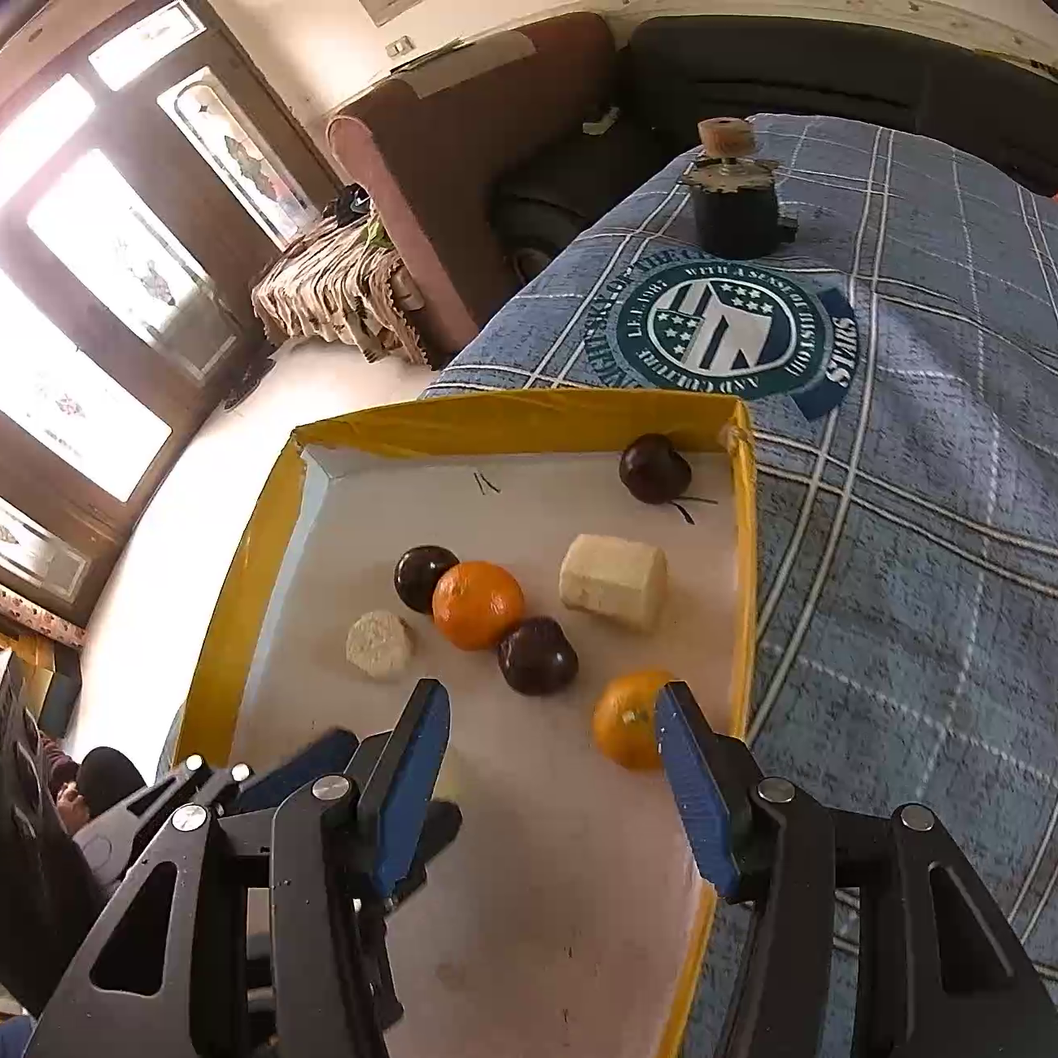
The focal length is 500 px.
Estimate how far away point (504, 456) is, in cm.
23.7
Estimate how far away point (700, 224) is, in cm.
26.4
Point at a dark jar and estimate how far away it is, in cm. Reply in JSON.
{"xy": [736, 203], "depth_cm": 23.2}
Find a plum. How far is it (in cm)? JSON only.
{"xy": [537, 655], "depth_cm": 17.1}
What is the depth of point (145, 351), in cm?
186.9
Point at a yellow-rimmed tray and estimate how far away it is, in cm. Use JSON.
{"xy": [745, 570], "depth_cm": 15.5}
